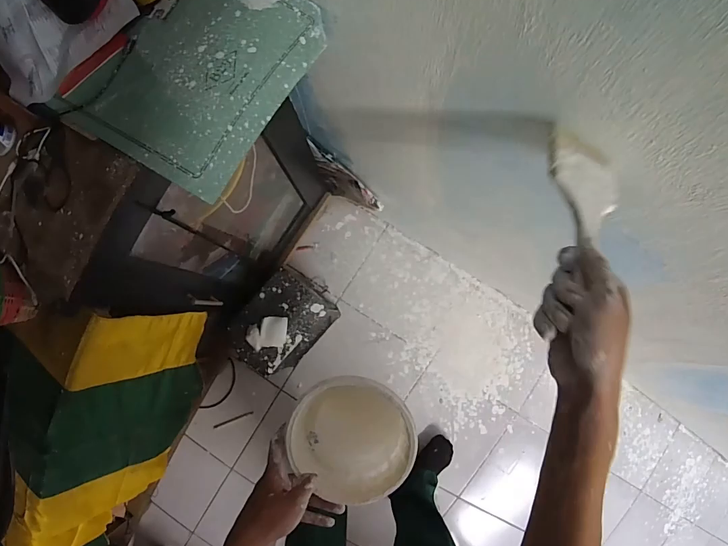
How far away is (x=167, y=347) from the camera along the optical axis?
616 mm

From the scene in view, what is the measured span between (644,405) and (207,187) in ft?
4.28

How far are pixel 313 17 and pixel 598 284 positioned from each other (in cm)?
36.7

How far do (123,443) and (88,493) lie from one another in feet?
0.41

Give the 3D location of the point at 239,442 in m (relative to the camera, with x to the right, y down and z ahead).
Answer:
(-0.351, 0.467, 1.055)

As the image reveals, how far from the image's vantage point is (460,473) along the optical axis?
1.04 m

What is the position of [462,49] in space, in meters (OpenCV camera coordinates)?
(0.086, -0.202, 0.328)

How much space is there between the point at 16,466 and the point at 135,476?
0.30 m

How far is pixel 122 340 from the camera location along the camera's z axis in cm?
48.1

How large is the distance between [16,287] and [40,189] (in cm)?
11.7

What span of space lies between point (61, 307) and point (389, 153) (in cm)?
52.4

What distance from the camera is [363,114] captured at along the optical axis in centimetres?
58.1

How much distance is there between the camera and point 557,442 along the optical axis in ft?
0.93

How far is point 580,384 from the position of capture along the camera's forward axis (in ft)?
0.85

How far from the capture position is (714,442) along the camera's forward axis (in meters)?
0.96

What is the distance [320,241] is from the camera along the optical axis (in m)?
1.11

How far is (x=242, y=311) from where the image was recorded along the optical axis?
0.88 m

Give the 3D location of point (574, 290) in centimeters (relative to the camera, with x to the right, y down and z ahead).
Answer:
(14.9, 1.0, 27.0)
